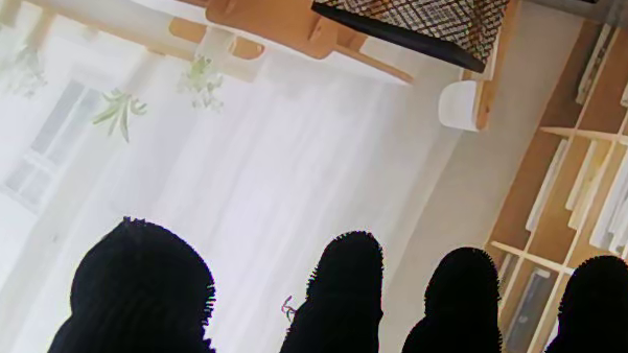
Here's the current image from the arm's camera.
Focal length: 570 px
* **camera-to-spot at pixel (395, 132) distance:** 54 cm
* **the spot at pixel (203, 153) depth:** 62 cm
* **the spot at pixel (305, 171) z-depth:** 57 cm
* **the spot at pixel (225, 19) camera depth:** 66 cm
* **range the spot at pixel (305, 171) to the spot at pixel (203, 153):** 12 cm
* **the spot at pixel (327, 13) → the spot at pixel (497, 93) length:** 22 cm
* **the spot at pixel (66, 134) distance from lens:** 72 cm
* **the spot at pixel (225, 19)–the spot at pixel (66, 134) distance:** 23 cm
